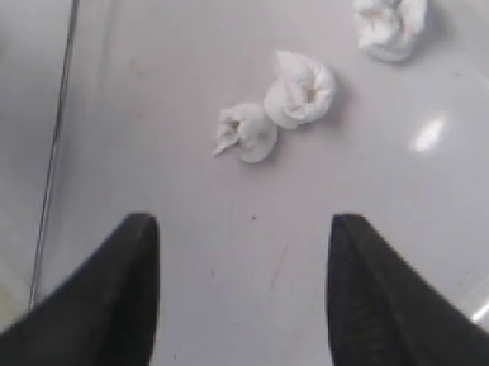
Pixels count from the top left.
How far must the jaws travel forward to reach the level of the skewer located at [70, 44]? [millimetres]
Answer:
That'd be 127 mm.
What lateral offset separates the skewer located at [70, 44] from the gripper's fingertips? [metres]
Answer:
It comes to 0.065 m left.
